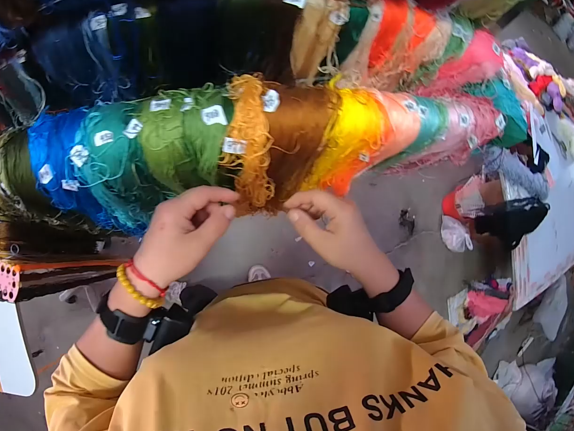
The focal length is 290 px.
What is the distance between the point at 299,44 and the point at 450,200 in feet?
4.700

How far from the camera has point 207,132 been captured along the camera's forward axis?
0.283m

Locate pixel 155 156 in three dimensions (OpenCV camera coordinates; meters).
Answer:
(-0.138, -0.062, 0.279)

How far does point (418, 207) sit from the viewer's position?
5.001 feet

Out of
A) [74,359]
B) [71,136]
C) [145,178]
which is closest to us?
[74,359]

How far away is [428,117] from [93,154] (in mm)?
403

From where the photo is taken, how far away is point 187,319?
0.897 feet

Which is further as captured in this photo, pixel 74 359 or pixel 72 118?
pixel 72 118

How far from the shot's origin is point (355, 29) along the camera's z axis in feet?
1.114

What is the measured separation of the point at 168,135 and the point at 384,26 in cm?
33.4

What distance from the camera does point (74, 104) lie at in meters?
0.343

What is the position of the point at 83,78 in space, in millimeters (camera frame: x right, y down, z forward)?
(-290, -201, 308)

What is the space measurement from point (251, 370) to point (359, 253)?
0.167 meters

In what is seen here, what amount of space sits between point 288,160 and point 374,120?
116 millimetres

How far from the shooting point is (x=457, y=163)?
1.451ft

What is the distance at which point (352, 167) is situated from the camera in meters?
0.402

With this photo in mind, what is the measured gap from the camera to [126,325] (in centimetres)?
23.4

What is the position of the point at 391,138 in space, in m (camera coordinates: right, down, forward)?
(0.129, -0.093, 0.332)

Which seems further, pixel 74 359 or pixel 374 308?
pixel 374 308

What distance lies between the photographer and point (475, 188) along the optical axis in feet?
4.604

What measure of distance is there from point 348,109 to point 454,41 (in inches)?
11.70

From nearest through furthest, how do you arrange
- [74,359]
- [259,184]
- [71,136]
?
[74,359], [71,136], [259,184]
